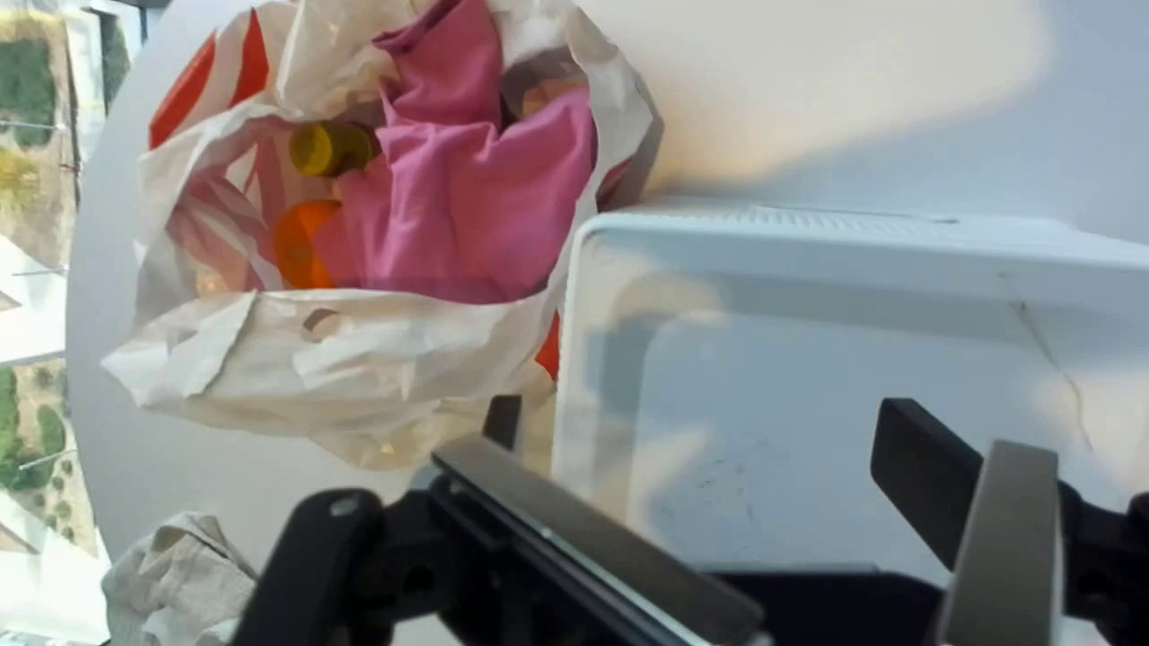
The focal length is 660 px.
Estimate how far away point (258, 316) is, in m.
0.34
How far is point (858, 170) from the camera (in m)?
0.41
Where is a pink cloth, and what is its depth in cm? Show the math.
Position in the image: (449, 231)
Edge pixels: (377, 132), (580, 194)
Apparent span = sqrt((580 - 377)^2 + (194 - 132)^2) = 212 px
True span ≈ 13.3 cm
Depth = focal length * true span / apparent span = 660 * 13.3 / 212 = 41.4 cm
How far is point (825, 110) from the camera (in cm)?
41.3
